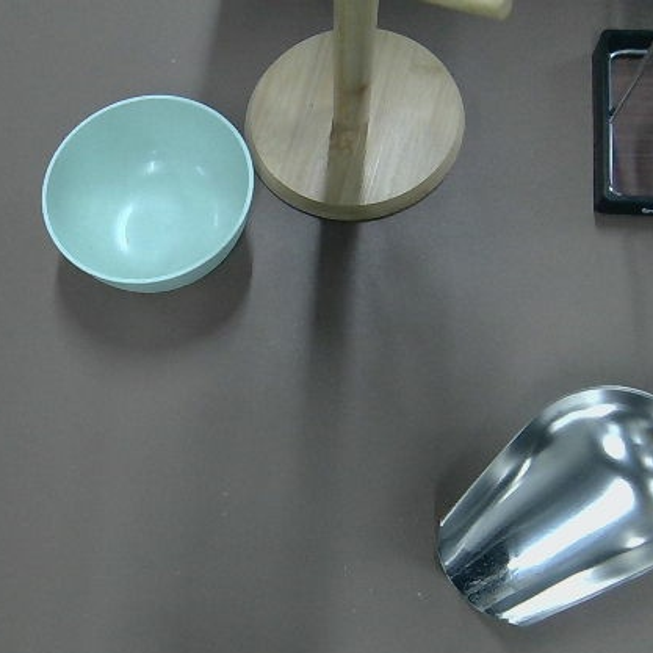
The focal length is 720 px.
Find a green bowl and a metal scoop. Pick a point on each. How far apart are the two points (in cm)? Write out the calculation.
Green bowl: at (147, 187), depth ≈ 50.3 cm
Metal scoop: at (600, 492), depth ≈ 40.0 cm
Offset in the image plane ≈ 32.7 cm
Depth offset = 50.3 - 40.0 = 10.3 cm
Total distance = sqrt(offset in the image plane^2 + depth offset^2) = sqrt(32.7^2 + 10.3^2) = 34.3 cm
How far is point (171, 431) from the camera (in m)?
0.463
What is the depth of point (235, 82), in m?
0.536
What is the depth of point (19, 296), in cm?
50.4
